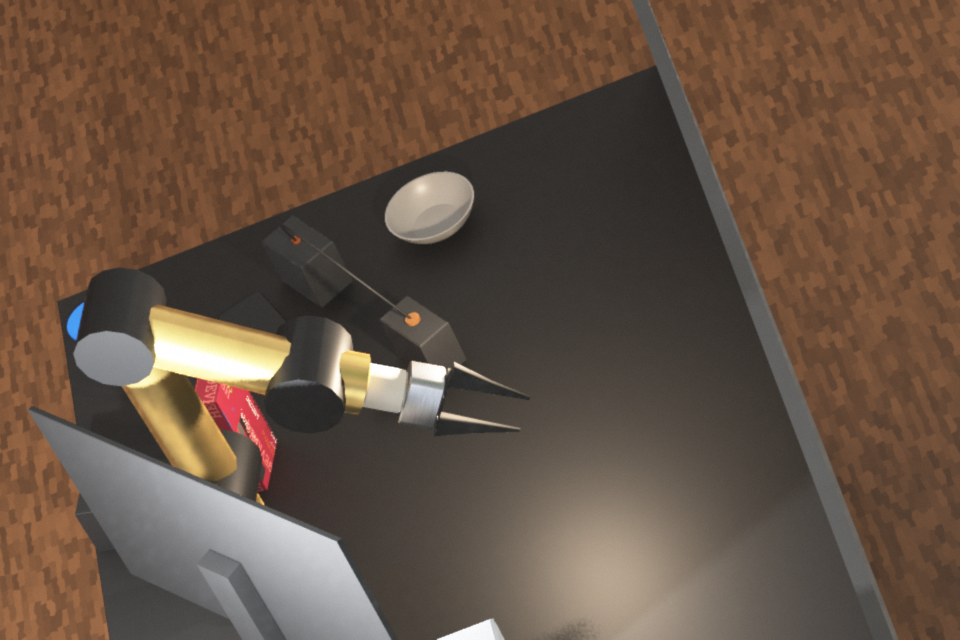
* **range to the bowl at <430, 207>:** 5.00 m
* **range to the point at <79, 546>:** 6.08 m
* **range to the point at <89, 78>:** 7.00 m
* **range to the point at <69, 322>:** 5.09 m
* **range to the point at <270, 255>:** 4.96 m
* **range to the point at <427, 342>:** 4.70 m
